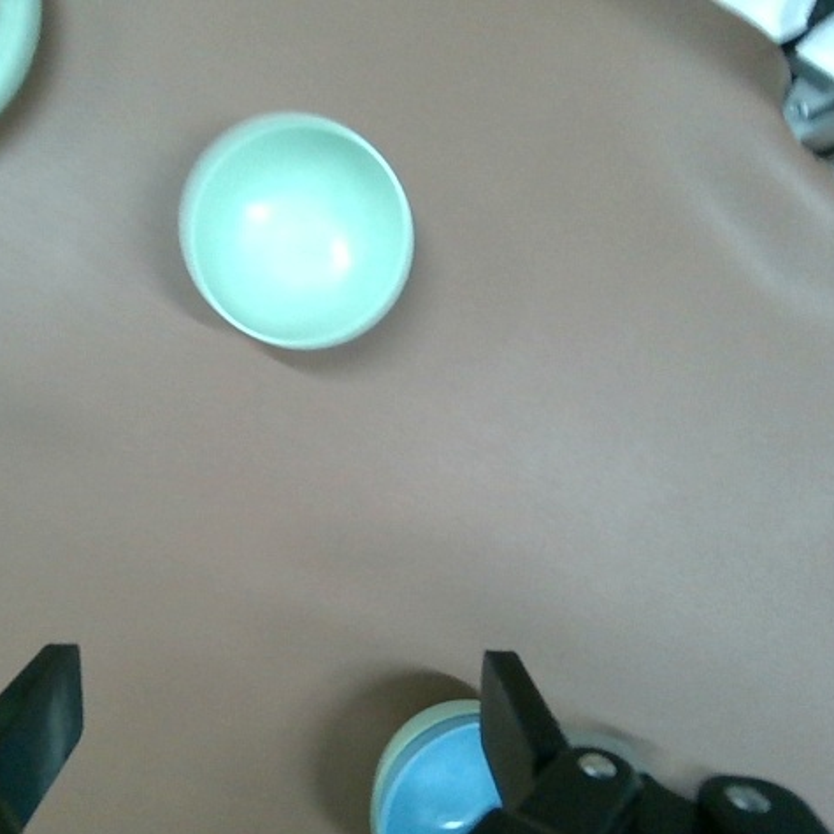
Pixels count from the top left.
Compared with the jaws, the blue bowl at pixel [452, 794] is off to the right.
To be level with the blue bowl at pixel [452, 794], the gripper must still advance 0.30m.
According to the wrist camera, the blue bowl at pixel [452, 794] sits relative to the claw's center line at 0.22m down.
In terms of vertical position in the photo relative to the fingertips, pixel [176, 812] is further down.
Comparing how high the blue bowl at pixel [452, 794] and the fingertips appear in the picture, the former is lower.
